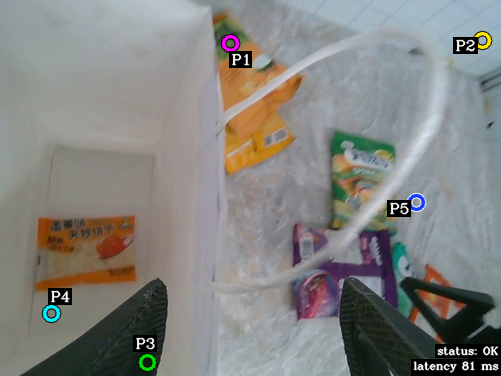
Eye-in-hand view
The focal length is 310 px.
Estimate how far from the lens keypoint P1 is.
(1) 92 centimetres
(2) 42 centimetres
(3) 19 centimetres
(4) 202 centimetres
2
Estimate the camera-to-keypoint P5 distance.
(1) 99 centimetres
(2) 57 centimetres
2
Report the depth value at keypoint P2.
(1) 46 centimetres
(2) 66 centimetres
2
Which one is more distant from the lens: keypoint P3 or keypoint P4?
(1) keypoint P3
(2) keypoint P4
2
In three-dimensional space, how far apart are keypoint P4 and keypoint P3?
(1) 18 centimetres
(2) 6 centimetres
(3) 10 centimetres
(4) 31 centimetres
4
